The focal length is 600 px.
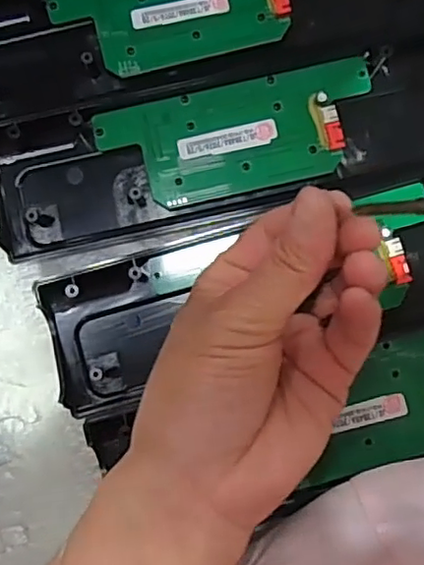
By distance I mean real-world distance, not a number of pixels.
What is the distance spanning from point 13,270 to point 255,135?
139 mm

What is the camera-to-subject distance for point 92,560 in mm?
213

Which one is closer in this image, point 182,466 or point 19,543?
point 182,466

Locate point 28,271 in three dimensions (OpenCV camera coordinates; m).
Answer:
(-0.093, -0.006, 0.302)

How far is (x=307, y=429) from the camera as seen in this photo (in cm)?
21.3

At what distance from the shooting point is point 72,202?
302 mm

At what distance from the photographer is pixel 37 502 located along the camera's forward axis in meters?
0.294

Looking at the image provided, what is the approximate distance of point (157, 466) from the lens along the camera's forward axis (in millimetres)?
200

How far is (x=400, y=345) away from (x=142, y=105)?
172 millimetres

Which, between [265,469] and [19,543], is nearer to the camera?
[265,469]

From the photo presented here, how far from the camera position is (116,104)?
11.56 inches

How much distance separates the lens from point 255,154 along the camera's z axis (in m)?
0.294

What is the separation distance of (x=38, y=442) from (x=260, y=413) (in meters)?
0.142

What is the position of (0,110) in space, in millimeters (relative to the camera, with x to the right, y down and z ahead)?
(-108, -88, 299)

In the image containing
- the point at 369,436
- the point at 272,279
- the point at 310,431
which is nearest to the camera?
the point at 272,279

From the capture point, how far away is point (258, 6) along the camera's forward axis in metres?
0.296

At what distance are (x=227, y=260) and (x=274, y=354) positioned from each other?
0.152ft

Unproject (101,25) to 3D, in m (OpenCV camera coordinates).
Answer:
(-0.056, -0.131, 0.297)

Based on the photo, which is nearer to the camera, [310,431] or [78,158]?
[310,431]

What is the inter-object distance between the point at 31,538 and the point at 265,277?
7.52 inches

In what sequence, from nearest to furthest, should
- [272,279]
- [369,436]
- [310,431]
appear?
[272,279] → [310,431] → [369,436]

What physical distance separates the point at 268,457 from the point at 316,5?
22.4 centimetres

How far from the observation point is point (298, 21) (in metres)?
0.300
